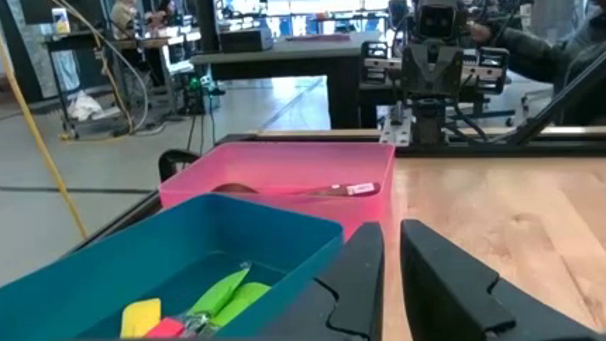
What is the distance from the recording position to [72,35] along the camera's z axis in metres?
4.46

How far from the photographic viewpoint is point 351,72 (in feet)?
3.56

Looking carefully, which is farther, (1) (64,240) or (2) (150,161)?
(2) (150,161)

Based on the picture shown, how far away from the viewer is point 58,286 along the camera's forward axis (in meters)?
0.39

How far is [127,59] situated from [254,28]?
396.9 centimetres

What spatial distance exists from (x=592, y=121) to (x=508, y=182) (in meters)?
0.31

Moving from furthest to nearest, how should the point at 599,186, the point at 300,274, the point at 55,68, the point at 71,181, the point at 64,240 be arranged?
the point at 55,68 > the point at 71,181 > the point at 64,240 > the point at 599,186 > the point at 300,274

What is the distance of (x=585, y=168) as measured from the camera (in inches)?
25.10

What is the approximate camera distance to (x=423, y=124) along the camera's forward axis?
74.5 cm

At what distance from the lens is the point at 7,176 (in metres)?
3.52

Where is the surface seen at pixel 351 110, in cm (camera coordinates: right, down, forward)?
(12.2, -14.8, 111.9)

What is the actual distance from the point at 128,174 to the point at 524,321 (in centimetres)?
356.2

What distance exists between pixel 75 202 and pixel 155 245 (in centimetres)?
284.4

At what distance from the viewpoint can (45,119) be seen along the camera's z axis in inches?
204.94

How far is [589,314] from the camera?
0.35m

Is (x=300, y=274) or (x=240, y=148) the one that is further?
(x=240, y=148)

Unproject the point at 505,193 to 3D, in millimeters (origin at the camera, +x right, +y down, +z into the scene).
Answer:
(268, 31, 582)

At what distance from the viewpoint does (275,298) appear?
32.6 cm

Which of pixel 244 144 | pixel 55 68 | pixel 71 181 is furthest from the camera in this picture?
pixel 55 68

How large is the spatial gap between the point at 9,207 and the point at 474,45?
3148 mm

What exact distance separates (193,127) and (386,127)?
3719 millimetres

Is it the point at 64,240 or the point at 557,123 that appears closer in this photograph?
the point at 557,123

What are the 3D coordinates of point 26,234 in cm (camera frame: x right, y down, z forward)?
(-147.9, 34.2, 258.9)
